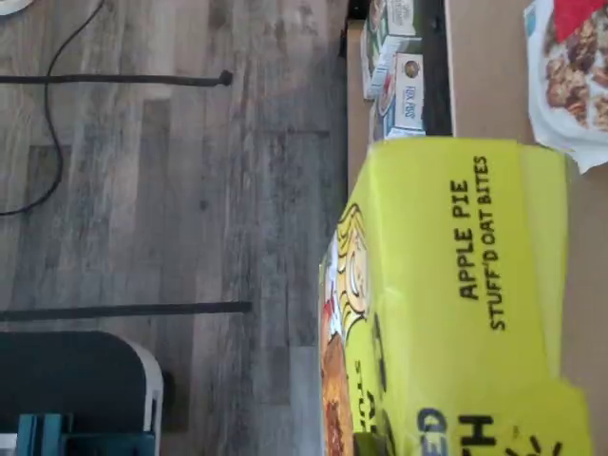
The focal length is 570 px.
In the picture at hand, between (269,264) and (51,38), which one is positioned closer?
(269,264)

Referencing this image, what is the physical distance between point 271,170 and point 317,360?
1.235 feet

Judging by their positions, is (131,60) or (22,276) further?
(131,60)

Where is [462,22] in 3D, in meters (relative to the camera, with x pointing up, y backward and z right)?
(0.141, -0.376, 0.098)

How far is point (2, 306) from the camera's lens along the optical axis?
102.9 centimetres

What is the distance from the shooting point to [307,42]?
1208 millimetres

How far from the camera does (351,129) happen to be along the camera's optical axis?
107.3 cm

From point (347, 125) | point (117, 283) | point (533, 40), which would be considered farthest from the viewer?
point (347, 125)

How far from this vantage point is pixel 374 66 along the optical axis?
97.3 centimetres

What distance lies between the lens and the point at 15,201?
3.560ft

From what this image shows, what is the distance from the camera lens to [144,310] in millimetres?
1038

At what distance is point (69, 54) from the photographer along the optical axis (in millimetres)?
1179

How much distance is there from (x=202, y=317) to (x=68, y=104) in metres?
0.51

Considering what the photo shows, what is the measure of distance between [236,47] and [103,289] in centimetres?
56.0

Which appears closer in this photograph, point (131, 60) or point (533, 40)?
point (533, 40)

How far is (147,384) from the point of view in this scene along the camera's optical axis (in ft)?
2.26

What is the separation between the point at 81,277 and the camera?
1.05 m

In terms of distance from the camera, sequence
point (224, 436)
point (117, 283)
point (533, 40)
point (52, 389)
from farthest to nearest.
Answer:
point (117, 283) → point (224, 436) → point (52, 389) → point (533, 40)

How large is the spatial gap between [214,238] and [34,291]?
33.1 centimetres

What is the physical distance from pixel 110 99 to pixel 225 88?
0.23 metres

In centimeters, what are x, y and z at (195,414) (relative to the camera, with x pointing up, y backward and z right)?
(-30.3, -99.0, -20.1)

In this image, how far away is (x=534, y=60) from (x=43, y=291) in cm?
95.1

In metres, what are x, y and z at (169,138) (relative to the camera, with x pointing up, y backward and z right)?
(0.198, -1.135, -0.282)
